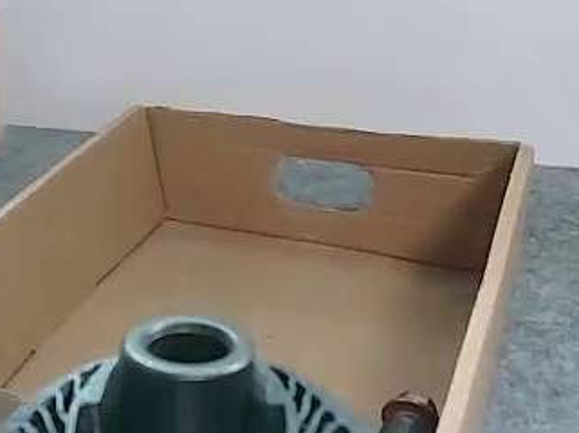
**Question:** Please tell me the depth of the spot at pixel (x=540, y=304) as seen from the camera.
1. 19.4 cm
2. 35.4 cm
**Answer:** 2.

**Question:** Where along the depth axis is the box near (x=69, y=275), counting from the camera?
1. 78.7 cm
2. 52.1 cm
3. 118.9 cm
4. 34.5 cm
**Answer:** 4.

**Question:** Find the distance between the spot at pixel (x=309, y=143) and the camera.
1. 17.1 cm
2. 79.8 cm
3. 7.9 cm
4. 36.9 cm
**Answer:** 4.

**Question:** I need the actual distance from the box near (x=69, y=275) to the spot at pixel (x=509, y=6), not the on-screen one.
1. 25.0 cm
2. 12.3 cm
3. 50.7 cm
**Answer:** 1.

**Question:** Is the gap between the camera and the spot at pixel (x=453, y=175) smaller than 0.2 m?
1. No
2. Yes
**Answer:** 1.

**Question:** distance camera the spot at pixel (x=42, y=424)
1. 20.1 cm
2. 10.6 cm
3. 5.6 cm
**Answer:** 2.

